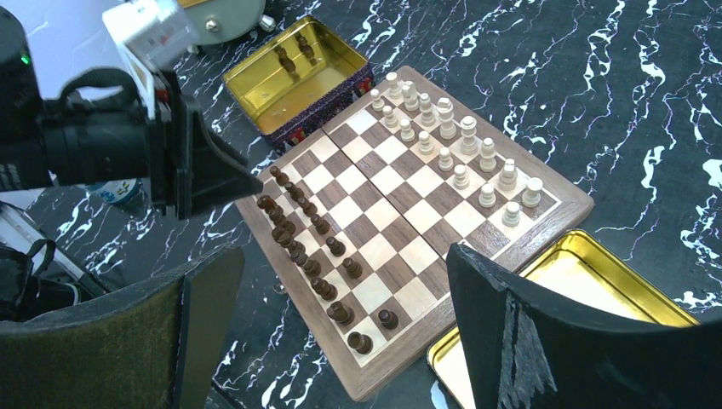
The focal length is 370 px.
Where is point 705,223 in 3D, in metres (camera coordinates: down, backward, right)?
(0.013, -0.326, 0.307)

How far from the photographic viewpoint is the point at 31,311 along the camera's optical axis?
1.384 feet

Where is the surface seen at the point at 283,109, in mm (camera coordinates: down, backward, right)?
(-146, -543, -115)

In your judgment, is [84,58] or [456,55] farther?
[84,58]

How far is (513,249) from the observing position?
0.339 m

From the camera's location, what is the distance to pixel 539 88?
0.441 m

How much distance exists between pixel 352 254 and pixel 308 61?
0.348 m

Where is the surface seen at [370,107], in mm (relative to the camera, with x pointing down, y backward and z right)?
(-128, -469, 11)

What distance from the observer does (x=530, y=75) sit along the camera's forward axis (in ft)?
1.489

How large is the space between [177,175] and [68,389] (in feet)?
0.791

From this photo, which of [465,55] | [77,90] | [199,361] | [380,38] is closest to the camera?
[199,361]

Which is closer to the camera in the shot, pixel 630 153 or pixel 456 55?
pixel 630 153

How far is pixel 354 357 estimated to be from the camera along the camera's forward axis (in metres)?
0.335

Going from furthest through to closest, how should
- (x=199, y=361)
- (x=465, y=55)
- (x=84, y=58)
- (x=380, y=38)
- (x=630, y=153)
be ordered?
(x=84, y=58) > (x=380, y=38) > (x=465, y=55) > (x=630, y=153) > (x=199, y=361)

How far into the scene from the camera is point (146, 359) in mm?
82

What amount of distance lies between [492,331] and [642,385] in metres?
0.049

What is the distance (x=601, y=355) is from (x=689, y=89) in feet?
1.572

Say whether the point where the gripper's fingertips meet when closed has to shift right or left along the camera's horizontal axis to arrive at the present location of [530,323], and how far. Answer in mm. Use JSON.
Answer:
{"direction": "right", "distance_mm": 43}

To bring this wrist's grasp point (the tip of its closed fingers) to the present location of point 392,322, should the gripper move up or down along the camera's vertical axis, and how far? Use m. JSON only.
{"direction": "down", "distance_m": 0.083}

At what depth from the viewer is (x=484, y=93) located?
0.461m

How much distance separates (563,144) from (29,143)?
0.460m

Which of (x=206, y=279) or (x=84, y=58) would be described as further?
(x=84, y=58)

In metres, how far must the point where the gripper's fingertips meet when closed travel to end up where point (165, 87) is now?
0.201

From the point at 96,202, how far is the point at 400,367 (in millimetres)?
540

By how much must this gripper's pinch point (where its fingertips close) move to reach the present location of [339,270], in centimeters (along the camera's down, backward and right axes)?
(4.6, -23.0, -1.5)

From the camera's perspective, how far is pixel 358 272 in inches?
14.42

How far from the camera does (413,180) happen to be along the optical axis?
0.402 meters
